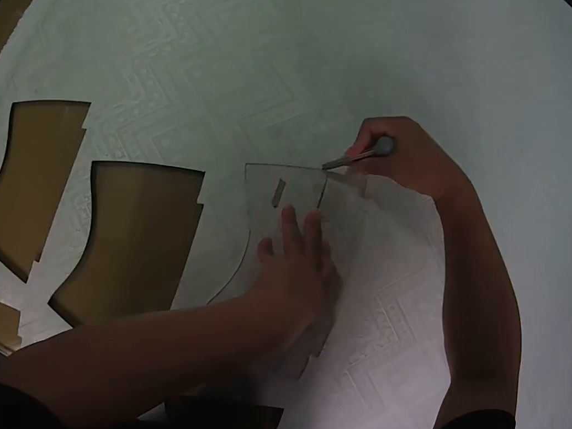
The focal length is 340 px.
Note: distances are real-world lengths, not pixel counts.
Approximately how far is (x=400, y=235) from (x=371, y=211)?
0.175 ft

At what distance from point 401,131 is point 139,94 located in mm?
348

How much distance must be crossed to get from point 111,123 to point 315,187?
11.51 inches

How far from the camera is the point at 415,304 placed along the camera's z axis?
1.443 ft

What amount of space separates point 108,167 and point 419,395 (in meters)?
0.557

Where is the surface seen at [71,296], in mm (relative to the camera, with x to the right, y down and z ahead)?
(-290, 114, 386)

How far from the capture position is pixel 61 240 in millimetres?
390

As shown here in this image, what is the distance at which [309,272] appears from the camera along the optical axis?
14.41 inches

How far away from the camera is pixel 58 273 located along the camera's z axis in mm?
387

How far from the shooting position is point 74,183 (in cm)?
40.0

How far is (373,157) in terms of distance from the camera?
371 mm

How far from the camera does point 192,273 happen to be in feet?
1.334

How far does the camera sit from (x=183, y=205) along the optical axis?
1.364 feet

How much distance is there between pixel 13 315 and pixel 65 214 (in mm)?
186

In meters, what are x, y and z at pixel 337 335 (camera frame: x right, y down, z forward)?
(0.070, 0.158, 0.423)

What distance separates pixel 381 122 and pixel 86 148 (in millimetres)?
385

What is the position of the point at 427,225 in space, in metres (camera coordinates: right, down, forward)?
(0.201, 0.015, 0.451)

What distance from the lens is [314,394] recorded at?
0.414 meters
